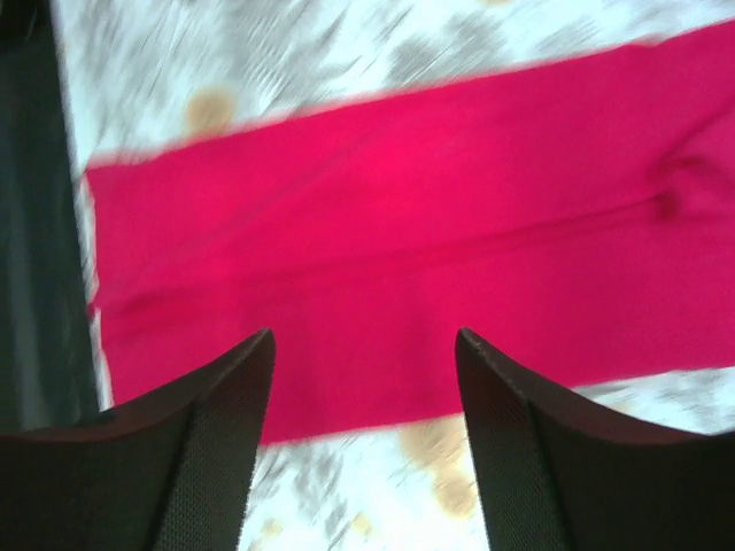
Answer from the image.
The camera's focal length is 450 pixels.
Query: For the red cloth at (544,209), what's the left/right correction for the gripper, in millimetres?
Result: It's 120mm to the right.
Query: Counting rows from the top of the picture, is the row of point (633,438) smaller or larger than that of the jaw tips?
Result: The row number is larger for point (633,438).
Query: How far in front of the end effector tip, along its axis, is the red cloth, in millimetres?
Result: 151mm along the approach axis.
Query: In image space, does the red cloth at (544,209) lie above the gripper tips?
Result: Yes.
